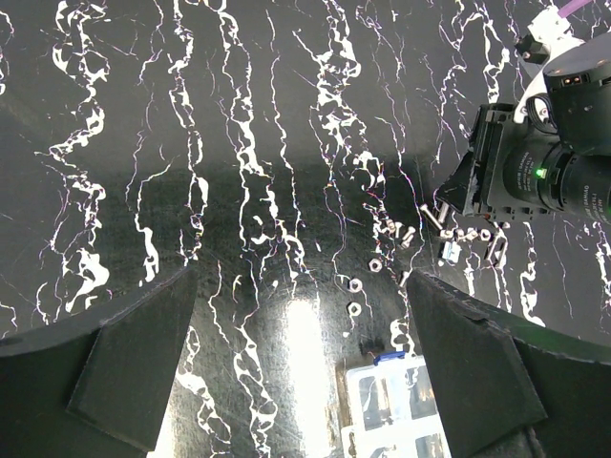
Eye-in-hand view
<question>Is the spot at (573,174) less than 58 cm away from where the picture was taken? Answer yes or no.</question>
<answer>Yes</answer>
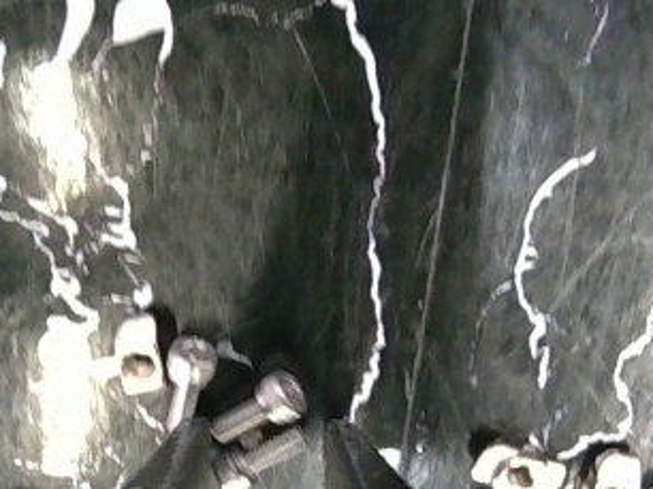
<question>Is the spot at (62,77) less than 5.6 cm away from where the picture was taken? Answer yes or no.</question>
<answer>No</answer>
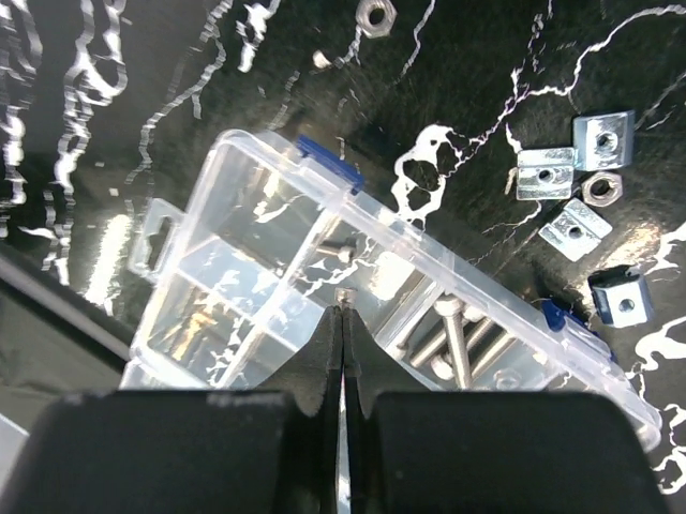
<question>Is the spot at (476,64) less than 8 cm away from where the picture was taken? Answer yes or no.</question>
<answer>No</answer>
